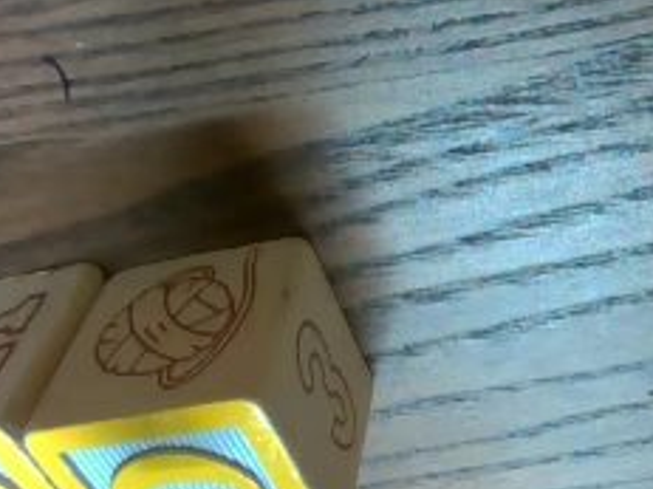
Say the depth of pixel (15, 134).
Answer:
~12.4 centimetres
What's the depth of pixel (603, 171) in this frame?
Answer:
~11.2 centimetres
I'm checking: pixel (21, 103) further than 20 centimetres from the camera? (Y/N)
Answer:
N
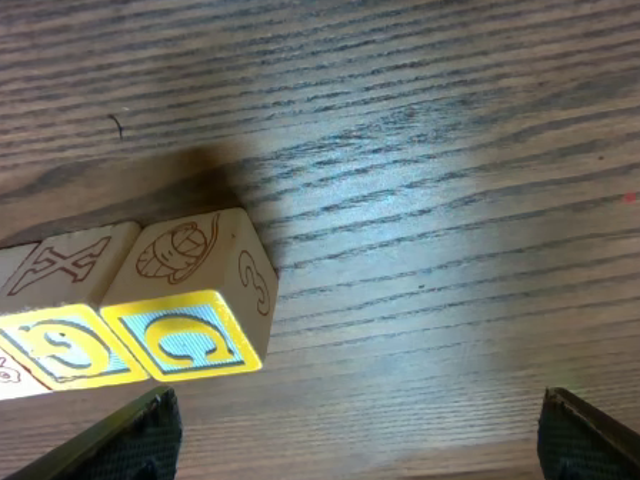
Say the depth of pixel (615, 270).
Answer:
~13.0 centimetres
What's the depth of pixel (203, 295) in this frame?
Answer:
~10.2 centimetres
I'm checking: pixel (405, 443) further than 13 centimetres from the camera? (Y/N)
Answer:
Y
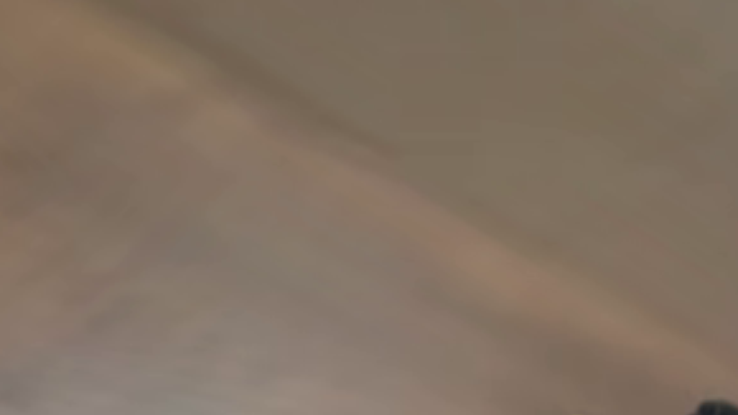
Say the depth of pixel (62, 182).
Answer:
~58.3 centimetres
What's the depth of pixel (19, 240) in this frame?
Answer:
~54.0 centimetres
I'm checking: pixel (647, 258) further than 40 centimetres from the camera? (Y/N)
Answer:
Y
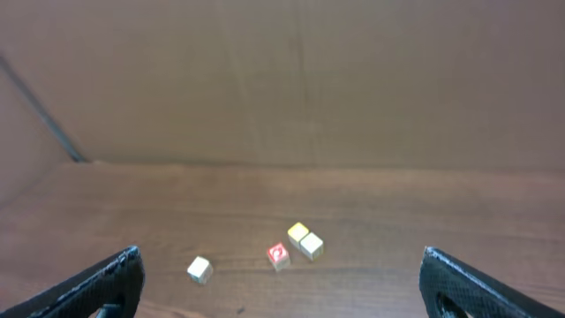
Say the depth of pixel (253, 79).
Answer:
~61.0 centimetres
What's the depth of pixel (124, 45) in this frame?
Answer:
~64.3 centimetres
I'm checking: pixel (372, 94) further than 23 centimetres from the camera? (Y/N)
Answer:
Y
